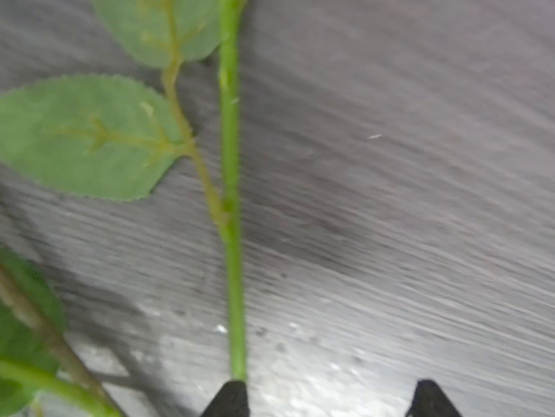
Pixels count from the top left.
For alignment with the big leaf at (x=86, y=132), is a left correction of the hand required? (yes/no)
yes
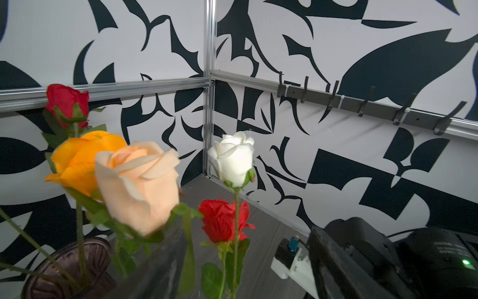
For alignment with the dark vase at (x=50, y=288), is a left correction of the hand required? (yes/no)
yes
